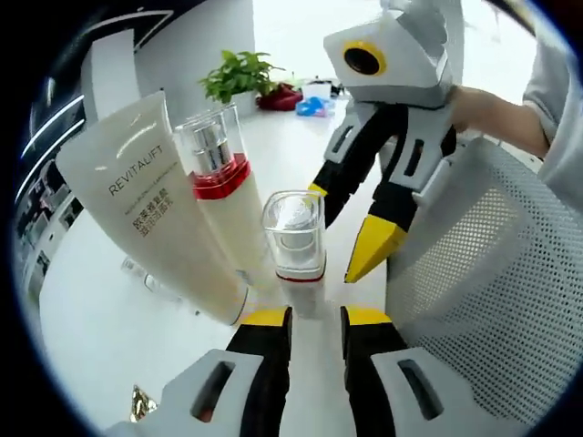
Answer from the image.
Can you tell how far point x=310, y=133 is from the camera?
A. 502 millimeters
B. 193 millimeters
C. 311 millimeters
A
Which of point x=384, y=251 or point x=381, y=320 is the shorter distance from the camera?
A. point x=381, y=320
B. point x=384, y=251
A
Give the depth of point x=373, y=196 relative to the camera.
A. 113 millimeters
B. 61 millimeters
A
the depth at point x=445, y=122?
A. 56 millimeters
B. 127 millimeters
C. 84 millimeters
D. 38 millimeters
C
How far would I have to move to get from point x=384, y=251 to point x=314, y=364 in a straight line?
A. 113 millimeters
B. 460 millimeters
C. 228 millimeters
D. 56 millimeters
A
How much distance separates the camera from point x=314, y=364?
A. 87 millimeters
B. 132 millimeters
C. 57 millimeters
D. 201 millimeters
B
distance camera point x=168, y=220
A. 69 millimeters
B. 100 millimeters
C. 47 millimeters
A
